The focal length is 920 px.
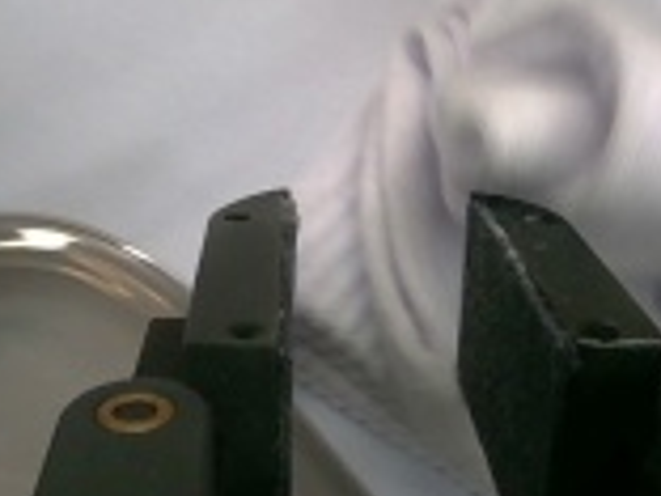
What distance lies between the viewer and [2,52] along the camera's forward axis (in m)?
0.138

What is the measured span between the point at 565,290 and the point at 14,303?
7.6 centimetres

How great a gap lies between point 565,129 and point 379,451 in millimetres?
59

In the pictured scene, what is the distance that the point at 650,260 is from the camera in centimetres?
10.0

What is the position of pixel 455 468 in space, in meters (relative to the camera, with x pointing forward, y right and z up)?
(0.133, 0.018, -0.032)

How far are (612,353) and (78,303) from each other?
7.8 cm

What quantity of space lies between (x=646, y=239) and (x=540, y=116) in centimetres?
1.7

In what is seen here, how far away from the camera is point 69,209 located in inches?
5.21

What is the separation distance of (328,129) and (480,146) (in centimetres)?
5.7

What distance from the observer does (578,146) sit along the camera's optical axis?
0.096 m

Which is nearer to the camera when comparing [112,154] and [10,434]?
[10,434]

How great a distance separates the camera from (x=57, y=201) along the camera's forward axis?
5.21 inches

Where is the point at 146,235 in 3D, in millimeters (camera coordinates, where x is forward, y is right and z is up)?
(135, -27, 2)

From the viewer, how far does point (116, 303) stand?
12.6 cm

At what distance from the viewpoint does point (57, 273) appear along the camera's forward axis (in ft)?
0.411

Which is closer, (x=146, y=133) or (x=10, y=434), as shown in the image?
(x=10, y=434)

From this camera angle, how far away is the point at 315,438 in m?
0.129

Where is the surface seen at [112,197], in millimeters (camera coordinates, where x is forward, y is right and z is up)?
(135, -32, 8)

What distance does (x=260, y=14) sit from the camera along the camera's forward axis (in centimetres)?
15.5
